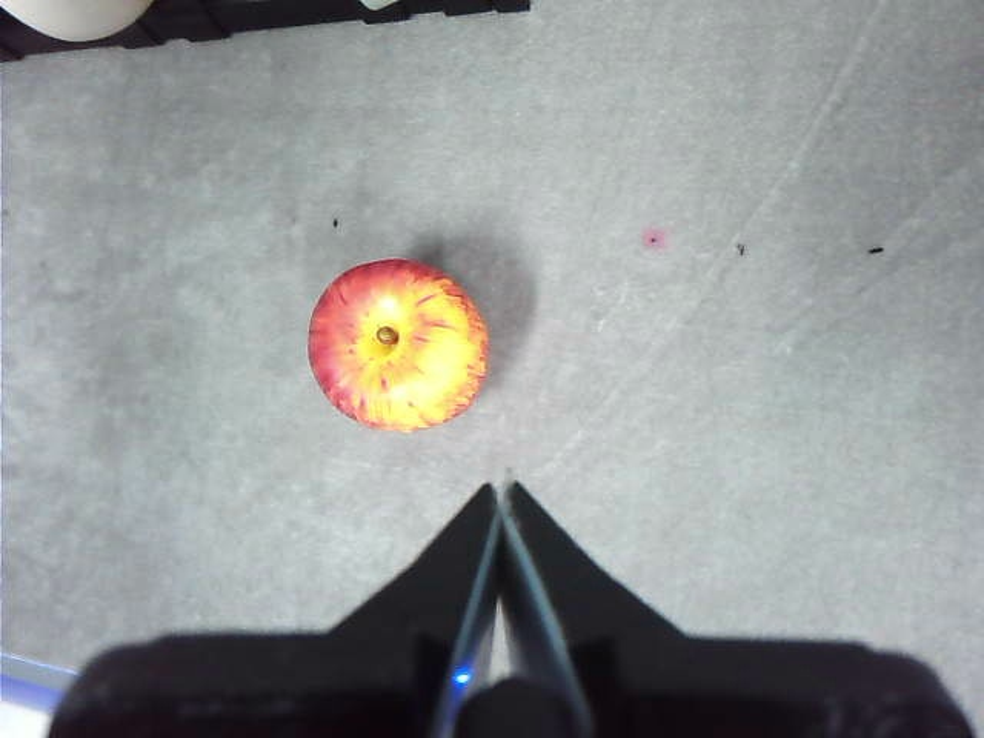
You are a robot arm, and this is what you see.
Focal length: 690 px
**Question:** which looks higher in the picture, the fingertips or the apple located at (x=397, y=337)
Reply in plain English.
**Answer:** The apple located at (x=397, y=337) is higher in the picture.

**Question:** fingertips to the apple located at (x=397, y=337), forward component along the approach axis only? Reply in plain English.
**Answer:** Roughly 15 cm.

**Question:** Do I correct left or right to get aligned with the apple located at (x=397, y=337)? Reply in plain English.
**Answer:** left

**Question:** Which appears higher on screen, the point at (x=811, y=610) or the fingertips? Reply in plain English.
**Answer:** The fingertips are higher in the 2D image.

